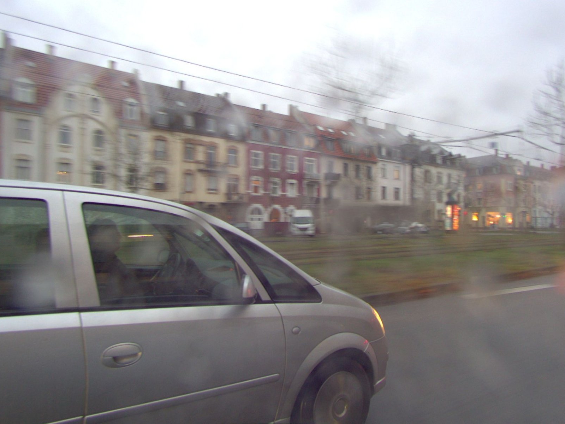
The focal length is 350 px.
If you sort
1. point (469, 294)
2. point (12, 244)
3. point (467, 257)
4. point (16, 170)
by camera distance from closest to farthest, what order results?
1. point (12, 244)
2. point (469, 294)
3. point (467, 257)
4. point (16, 170)

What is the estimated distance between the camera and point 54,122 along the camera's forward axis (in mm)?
30970

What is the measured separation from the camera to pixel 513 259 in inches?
451

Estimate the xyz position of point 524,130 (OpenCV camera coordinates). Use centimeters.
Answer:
(1097, -358, 1634)

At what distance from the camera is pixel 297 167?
47.5 metres

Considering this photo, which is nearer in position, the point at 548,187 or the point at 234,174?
the point at 548,187

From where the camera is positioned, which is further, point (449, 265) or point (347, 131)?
point (449, 265)

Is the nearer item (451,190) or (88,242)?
(88,242)

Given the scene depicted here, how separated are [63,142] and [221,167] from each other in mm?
15864

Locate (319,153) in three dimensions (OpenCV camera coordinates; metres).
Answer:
(5.26, -8.02, 49.97)

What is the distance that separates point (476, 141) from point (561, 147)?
500 cm

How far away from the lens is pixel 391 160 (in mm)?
59251

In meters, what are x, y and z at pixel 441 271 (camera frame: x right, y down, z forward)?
(3.84, 1.38, 8.59)

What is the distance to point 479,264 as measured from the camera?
9.70m

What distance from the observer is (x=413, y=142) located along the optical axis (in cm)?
2825

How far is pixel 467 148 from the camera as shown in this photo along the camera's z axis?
68.1 feet

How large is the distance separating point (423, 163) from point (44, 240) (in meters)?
69.0

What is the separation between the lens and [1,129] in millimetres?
28657

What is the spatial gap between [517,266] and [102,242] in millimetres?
11076

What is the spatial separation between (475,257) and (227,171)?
32.9 meters

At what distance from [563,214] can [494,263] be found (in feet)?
27.9

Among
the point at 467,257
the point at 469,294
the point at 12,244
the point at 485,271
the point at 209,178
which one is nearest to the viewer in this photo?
the point at 12,244

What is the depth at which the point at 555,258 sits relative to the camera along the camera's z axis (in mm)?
11698
